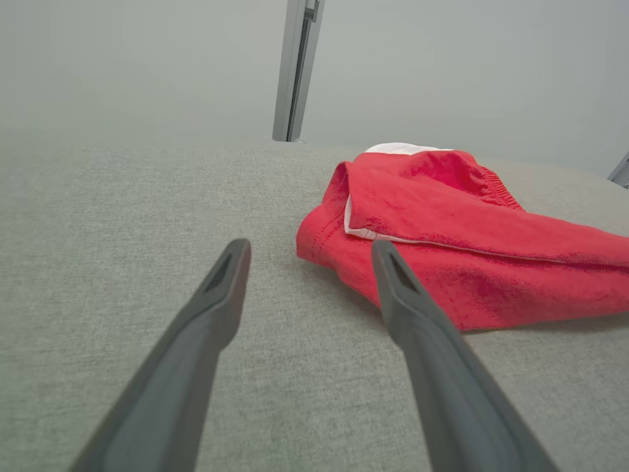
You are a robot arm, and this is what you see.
The depth at pixel (137, 84) is 56.2 cm.
The depth at pixel (468, 256) is 18.8 cm.
The depth at pixel (432, 324) is 7.3 cm.
The depth at pixel (626, 166) is 91.1 cm.
The depth at pixel (468, 286) is 18.8 cm.
The depth at pixel (597, 367) is 19.4 cm.
From where the picture was taken, pixel (10, 345) is about 14.5 cm away.
A straight line from pixel (468, 286) to pixel (432, 324) would be 13.2 cm long.
